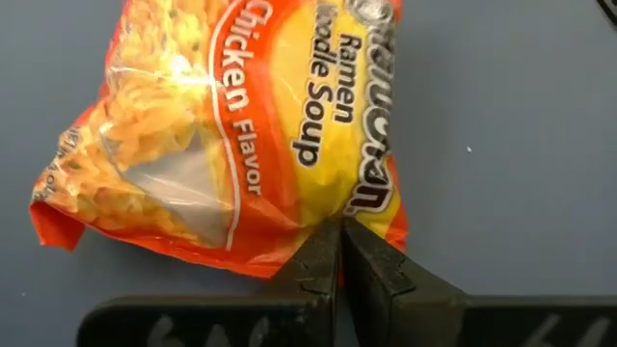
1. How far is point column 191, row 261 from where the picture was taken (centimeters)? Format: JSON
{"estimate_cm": 9.3}
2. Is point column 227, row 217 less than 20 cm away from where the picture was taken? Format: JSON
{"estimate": true}
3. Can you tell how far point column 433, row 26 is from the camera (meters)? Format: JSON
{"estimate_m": 0.179}
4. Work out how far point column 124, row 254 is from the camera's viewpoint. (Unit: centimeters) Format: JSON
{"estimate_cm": 10.1}
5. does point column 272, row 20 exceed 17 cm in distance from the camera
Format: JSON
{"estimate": false}
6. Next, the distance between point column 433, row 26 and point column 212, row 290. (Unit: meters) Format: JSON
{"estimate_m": 0.179}
